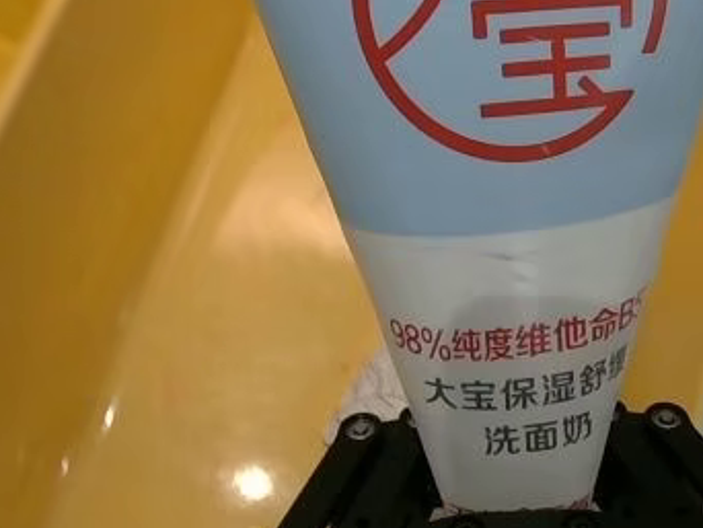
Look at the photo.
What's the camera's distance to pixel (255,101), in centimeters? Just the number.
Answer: 33.9
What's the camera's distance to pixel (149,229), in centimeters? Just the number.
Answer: 32.1
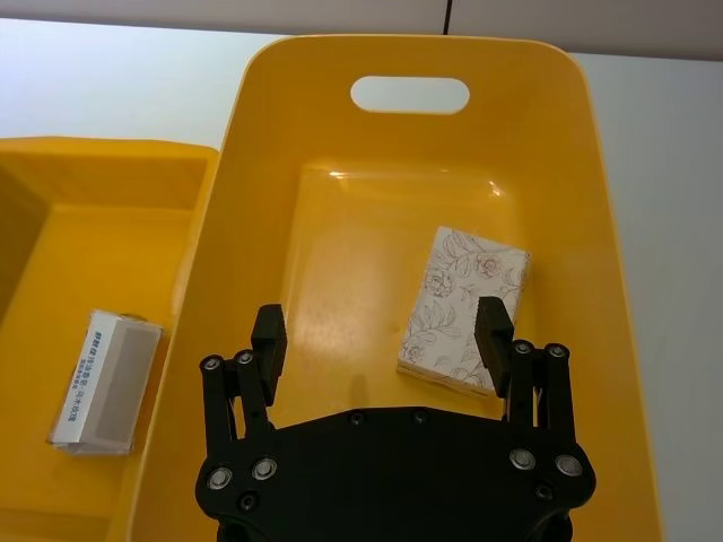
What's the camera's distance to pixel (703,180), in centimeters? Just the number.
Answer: 35.3
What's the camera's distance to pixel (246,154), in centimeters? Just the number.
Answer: 26.9
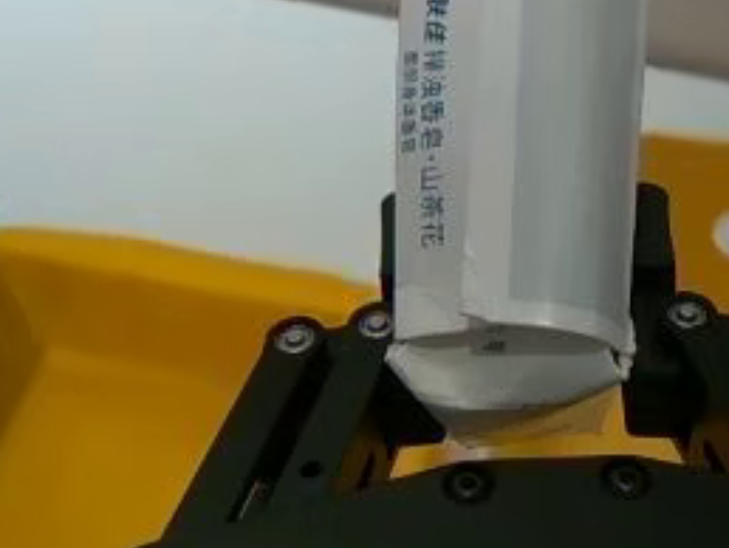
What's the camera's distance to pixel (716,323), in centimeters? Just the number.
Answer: 15.6
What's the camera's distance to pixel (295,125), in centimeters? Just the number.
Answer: 51.5
